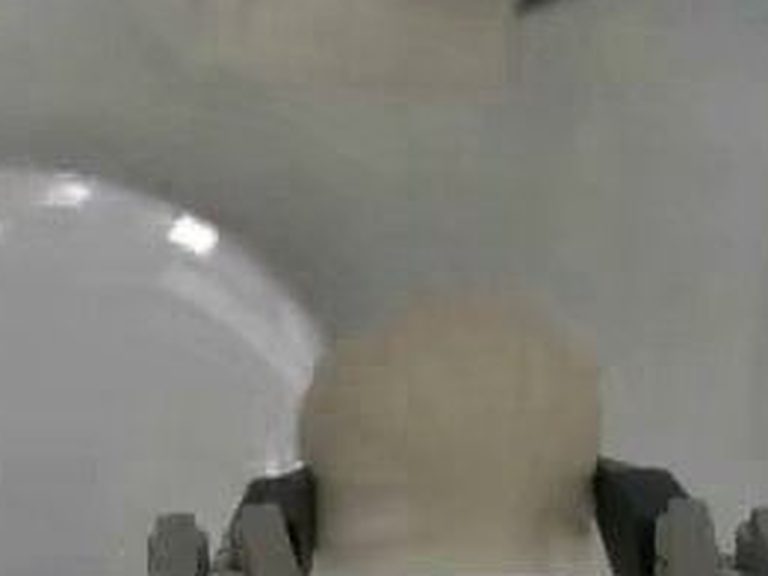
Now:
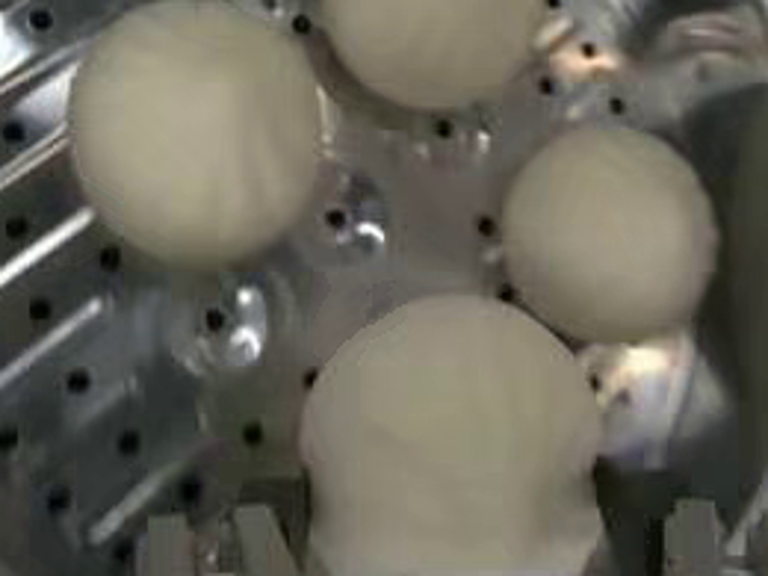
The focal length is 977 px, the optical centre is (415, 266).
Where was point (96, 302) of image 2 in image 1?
out of view
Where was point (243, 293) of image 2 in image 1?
out of view
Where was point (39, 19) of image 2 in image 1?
out of view
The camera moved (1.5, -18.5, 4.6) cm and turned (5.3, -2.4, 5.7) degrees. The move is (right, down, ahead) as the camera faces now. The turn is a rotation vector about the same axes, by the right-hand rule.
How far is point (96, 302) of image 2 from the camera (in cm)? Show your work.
Same point in image 1: out of view, so can't triangulate
Depth: about 28.6 cm
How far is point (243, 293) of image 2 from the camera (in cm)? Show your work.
Same point in image 1: out of view, so can't triangulate
Depth: about 30.2 cm
